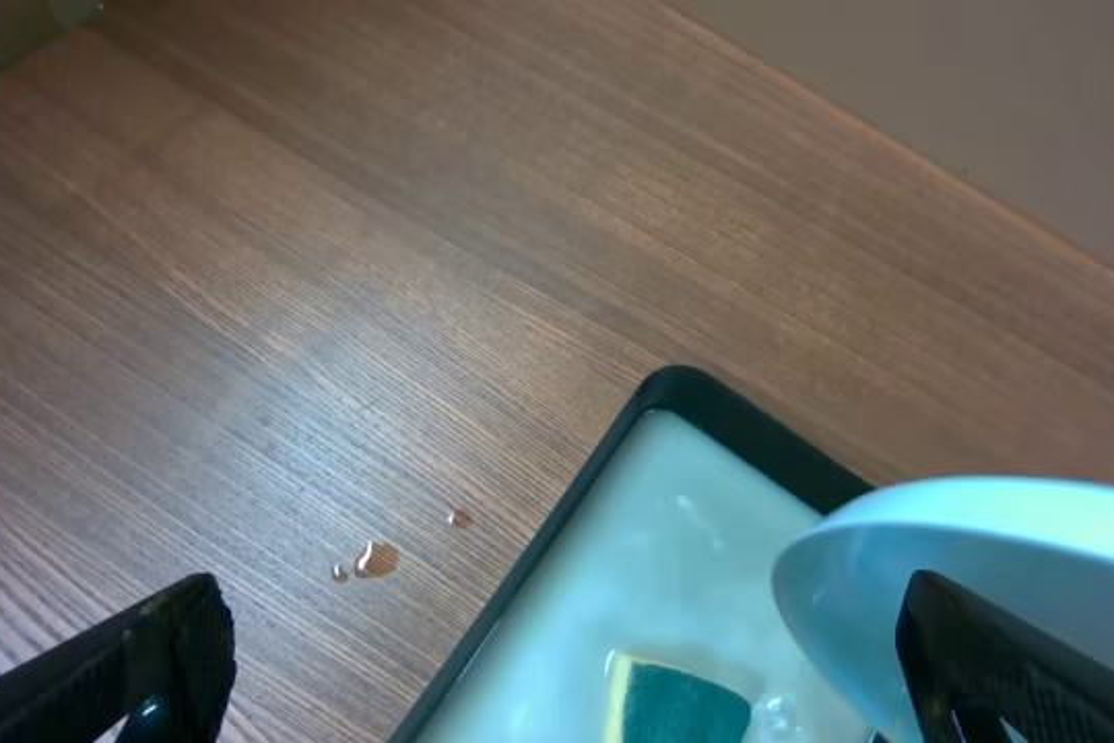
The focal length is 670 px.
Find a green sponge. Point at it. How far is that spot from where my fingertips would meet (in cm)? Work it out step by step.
Where the fingertips would meet: at (560, 610), depth ≈ 9.5 cm
Green sponge: at (669, 708), depth ≈ 26.9 cm
Ahead = object depth − fingertip depth = 26.9 − 9.5 = 17.4 cm
Right of the fingertips ≈ 4.2 cm
Down from the fingertips ≈ 10.2 cm
Straight-line distance = √(ahead² + right² + down²) = √(17.4² + 4.2² + 10.2²) = 20.6 cm
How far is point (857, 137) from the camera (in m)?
0.47
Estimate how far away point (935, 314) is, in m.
0.41
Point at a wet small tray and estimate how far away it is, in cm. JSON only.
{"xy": [636, 578], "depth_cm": 31.6}
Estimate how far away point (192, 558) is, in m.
0.29
